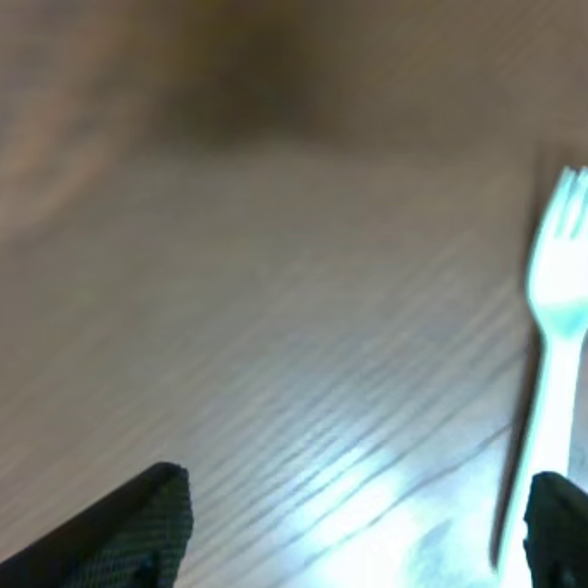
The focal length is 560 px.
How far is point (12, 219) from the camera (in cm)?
19.4
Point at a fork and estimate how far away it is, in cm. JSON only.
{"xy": [568, 265], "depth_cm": 19.6}
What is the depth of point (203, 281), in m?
0.198
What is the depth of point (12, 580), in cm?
6.2
